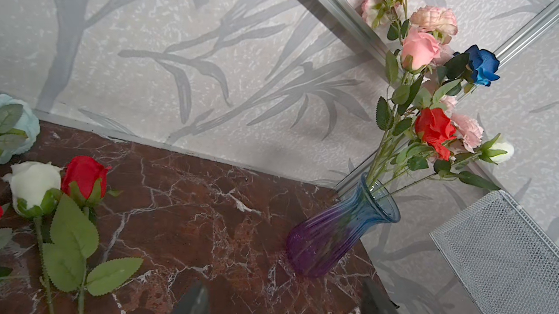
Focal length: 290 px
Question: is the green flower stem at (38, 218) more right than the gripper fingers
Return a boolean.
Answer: False

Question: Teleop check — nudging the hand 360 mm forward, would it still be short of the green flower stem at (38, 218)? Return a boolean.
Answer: False

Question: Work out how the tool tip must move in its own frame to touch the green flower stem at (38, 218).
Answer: Left: 277 mm / down: 141 mm / forward: 195 mm

